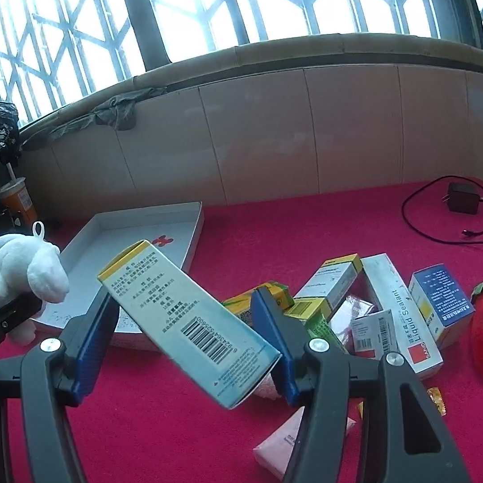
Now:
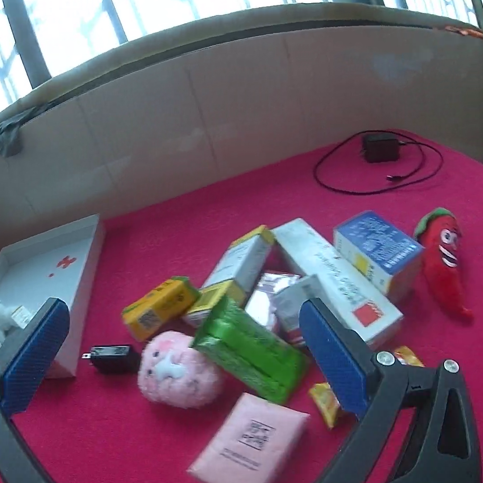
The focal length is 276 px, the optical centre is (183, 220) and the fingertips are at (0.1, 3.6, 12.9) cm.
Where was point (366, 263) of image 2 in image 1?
[429, 310]
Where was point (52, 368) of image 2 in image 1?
[140, 341]
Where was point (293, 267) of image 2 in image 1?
[372, 297]
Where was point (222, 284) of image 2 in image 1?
[315, 299]
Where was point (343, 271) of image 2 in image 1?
[409, 311]
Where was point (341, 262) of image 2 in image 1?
[410, 303]
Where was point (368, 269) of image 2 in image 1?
[429, 316]
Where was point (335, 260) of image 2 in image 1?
[406, 300]
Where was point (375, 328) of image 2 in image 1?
[421, 366]
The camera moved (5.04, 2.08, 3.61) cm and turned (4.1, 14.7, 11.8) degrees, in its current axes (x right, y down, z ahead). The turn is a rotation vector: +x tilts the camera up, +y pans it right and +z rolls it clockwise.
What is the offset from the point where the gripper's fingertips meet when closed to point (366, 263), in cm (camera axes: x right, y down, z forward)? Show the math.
In image 1: (429, 310)
Lens distortion: too large to triangulate
Depth by eye ~ 19.6 cm
Right of the camera ~ 15.7 cm
Down from the camera ~ 3.7 cm
Offset = (right, down, depth) - fingertips = (15.7, 3.7, 19.6) - (0.1, 3.6, 12.9) = (15.6, 0.1, 6.7) cm
Would the fingertips close on that exact spot? no
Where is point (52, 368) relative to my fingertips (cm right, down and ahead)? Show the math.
In image 1: (140, 341)
Lens distortion: too large to triangulate
Depth by eye ~ 23.4 cm
Right of the camera ~ -13.6 cm
Down from the camera ~ 15.5 cm
Offset = (right, down, depth) - fingertips = (-13.6, 15.5, 23.4) - (0.1, 3.6, 12.9) = (-13.7, 11.9, 10.5) cm
Would the fingertips close on that exact spot? no
